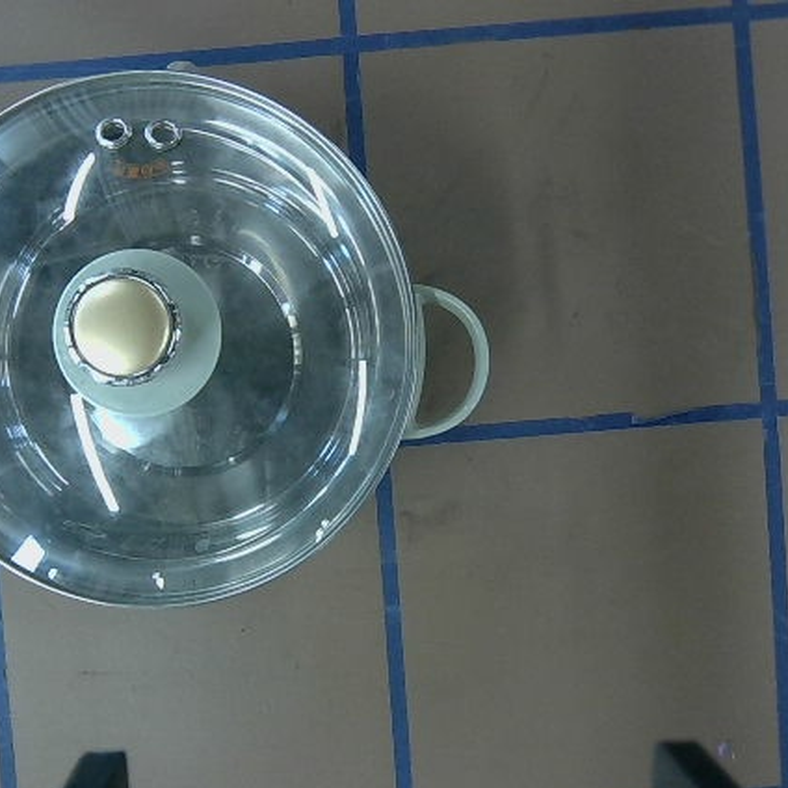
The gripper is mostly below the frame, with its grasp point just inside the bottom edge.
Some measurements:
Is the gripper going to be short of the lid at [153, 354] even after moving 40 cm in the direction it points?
no
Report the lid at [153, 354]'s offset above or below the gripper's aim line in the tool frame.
up: 7.8 cm
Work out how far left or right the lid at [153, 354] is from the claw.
left: 7.6 cm
